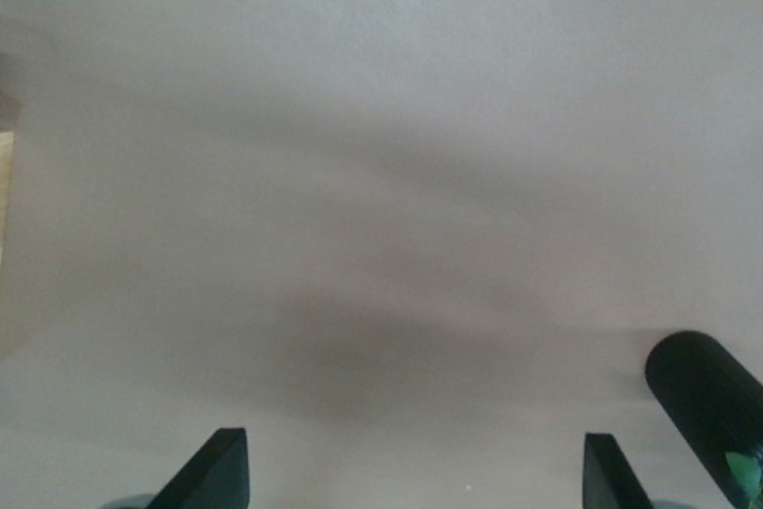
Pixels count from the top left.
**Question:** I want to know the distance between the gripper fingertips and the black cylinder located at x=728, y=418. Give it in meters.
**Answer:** 0.439 meters

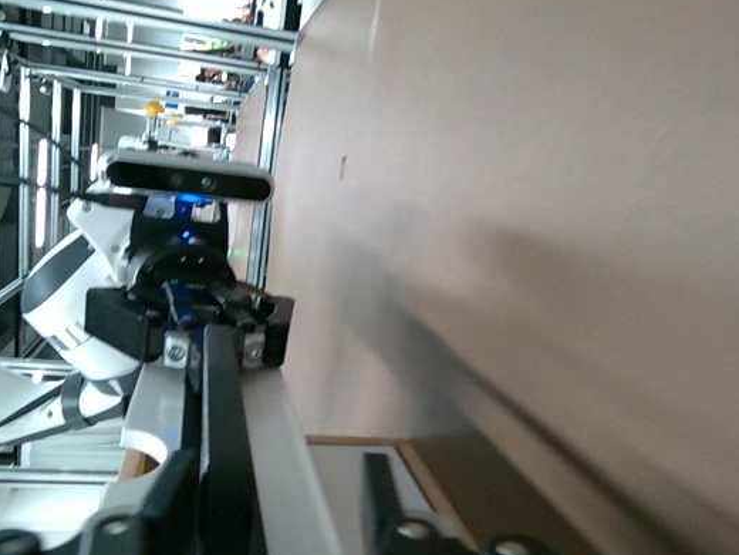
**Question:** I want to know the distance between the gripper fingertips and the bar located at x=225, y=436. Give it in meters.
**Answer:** 0.022 meters

